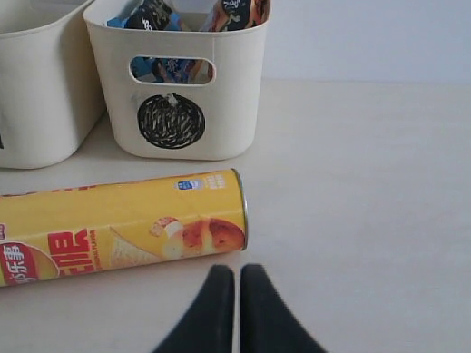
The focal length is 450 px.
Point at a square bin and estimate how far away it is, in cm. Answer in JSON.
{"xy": [30, 99], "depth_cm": 41.5}
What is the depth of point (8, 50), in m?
0.379
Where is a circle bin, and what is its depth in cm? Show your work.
Location: (220, 106)
Endpoints: (98, 68), (261, 68)
Size in the image = 261 − 98 = 163 px
Real size ≈ 15.7 cm
Depth = focal length × real size ÷ size in the image = 450 × 15.7 ÷ 163 = 43.3 cm
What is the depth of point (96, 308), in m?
0.325
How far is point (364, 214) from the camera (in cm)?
41.6
